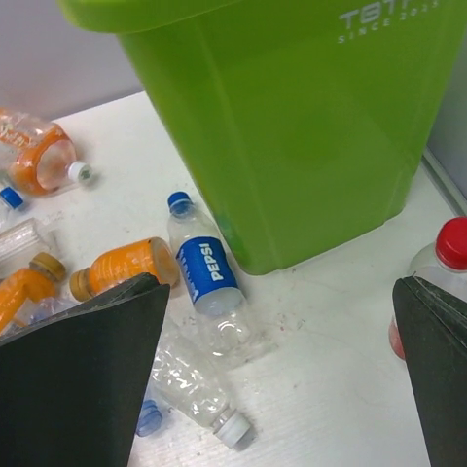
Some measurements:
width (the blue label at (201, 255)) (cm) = 5.0
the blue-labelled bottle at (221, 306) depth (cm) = 45.0
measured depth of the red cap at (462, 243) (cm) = 26.9
